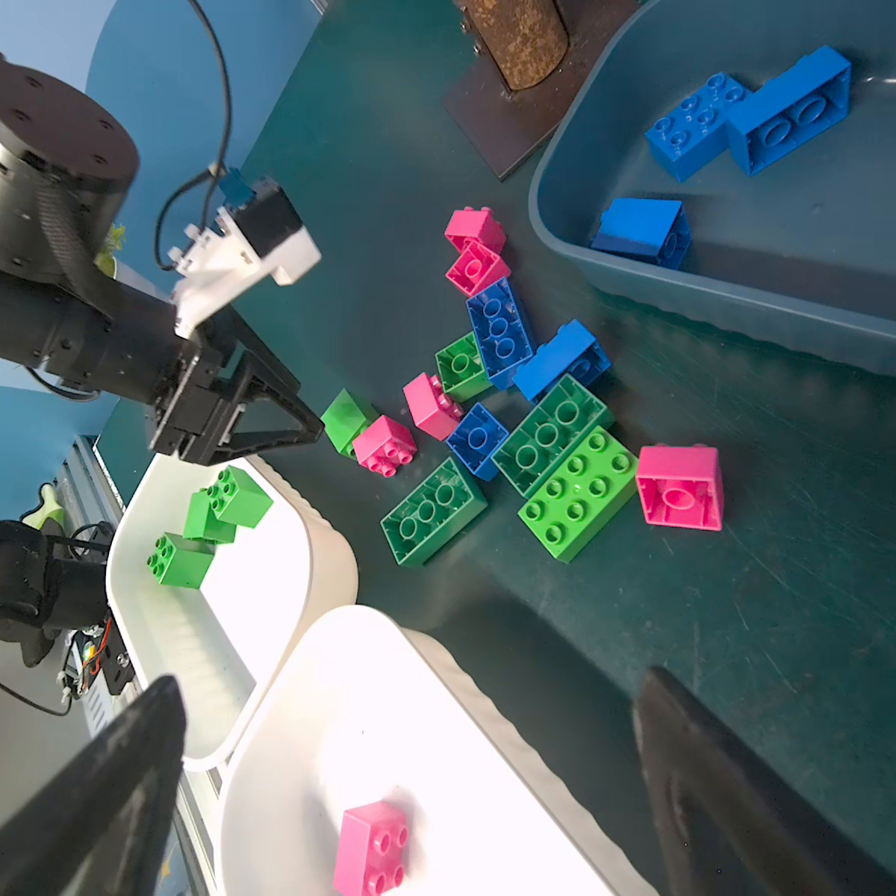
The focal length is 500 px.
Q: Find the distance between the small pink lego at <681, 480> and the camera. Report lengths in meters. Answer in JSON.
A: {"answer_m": 0.230}
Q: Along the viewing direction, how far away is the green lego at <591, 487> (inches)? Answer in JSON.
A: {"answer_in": 10.2}
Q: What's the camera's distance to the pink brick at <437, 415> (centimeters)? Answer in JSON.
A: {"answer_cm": 32.6}
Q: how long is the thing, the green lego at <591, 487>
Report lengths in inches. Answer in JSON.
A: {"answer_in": 2.4}
